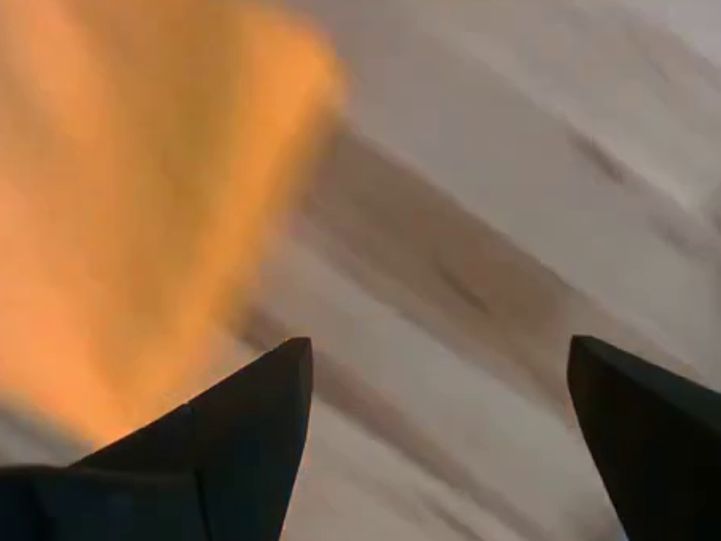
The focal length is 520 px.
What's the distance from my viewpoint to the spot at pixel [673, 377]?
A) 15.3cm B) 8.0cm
B
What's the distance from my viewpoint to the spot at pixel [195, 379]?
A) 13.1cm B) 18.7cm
B
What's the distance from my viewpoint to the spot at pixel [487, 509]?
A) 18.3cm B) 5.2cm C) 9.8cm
A
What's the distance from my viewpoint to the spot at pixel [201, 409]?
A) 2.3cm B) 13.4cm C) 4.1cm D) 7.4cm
D
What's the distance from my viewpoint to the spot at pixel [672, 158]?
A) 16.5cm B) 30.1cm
A
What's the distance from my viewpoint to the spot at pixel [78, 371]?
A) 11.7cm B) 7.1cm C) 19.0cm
C
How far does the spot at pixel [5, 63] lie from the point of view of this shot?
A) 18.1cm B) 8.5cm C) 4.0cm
A
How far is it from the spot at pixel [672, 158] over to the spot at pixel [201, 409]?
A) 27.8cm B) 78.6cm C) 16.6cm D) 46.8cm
C
